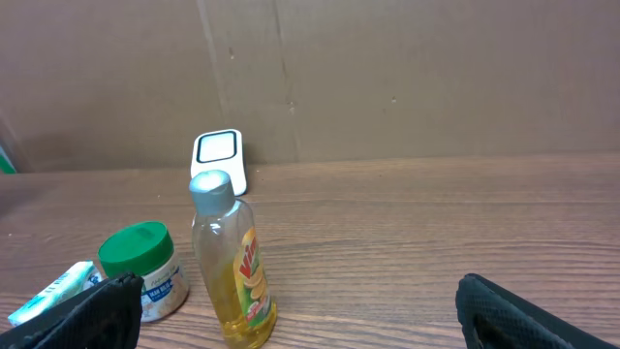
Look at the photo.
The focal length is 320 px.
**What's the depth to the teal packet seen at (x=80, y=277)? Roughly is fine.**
Around 302 mm.

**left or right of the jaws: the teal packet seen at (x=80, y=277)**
The answer is left.

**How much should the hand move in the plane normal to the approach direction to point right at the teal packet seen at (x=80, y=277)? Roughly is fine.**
Go 221 mm to the left and 147 mm down.

